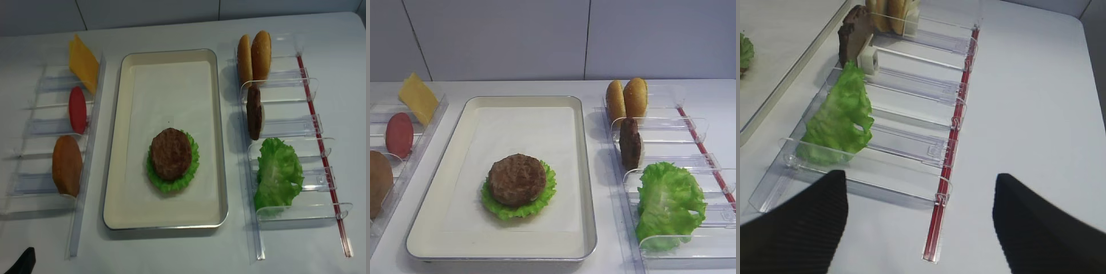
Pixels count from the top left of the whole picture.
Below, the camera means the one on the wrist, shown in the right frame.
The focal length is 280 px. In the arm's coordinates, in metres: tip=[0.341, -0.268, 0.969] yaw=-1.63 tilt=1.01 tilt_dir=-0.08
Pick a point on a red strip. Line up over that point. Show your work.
Red strip: at (945, 172)
Where the gripper would land: (916, 263)
Offset right in the picture: about 0.032 m
Offset up in the picture: about 0.096 m
Picture right, in the arm's axes = (cos(yaw), sin(yaw)) = (cos(-1.63), sin(-1.63)) = (-0.059, -0.998)
Picture up, in the arm's axes = (-sin(yaw), cos(yaw)) = (0.998, -0.059)
Move = offset right * picture right + offset up * picture up = 0.032 * (-0.059, -0.998) + 0.096 * (0.998, -0.059) = (0.094, -0.038) m
Target = tip + move = (0.341, -0.268) + (0.094, -0.038) = (0.435, -0.306) m
Length of the move = sqrt(0.094^2 + (-0.038)^2) = 0.101 m
Lined up already (within 0.02 m)? 0.101 >= 0.02, so no
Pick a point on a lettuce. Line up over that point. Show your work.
Lettuce: at (840, 116)
Where the gripper would land: (916, 263)
Offset right in the picture: about -0.079 m
Offset up in the picture: about 0.122 m
Picture right, in the arm's axes = (cos(yaw), sin(yaw)) = (cos(-1.63), sin(-1.63)) = (-0.059, -0.998)
Picture up, in the arm's axes = (-sin(yaw), cos(yaw)) = (0.998, -0.059)
Move = offset right * picture right + offset up * picture up = -0.079 * (-0.059, -0.998) + 0.122 * (0.998, -0.059) = (0.126, 0.072) m
Target = tip + move = (0.341, -0.268) + (0.126, 0.072) = (0.467, -0.196) m
Length of the move = sqrt(0.126^2 + 0.072^2) = 0.145 m
Lined up already (within 0.02 m)? 0.145 >= 0.02, so no
